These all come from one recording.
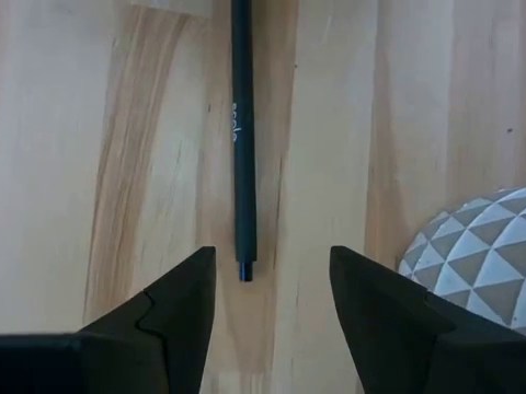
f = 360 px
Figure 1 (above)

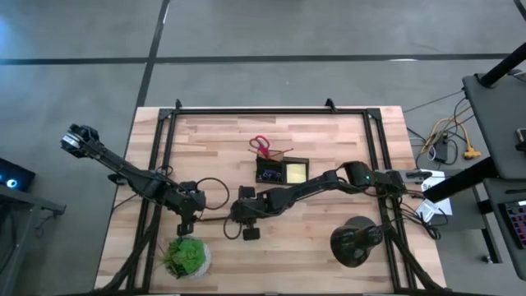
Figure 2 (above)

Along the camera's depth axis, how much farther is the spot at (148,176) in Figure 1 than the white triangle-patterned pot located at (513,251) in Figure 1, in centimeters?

~2.8 cm

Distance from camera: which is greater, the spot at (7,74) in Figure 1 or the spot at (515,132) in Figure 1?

the spot at (515,132) in Figure 1

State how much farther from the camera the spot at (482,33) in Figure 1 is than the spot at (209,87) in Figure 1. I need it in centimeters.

~3.9 cm

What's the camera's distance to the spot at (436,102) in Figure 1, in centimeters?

~19.7 cm

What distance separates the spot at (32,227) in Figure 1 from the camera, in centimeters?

~14.6 cm

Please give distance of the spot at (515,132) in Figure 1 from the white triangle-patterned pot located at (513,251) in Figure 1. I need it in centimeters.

~11.1 cm

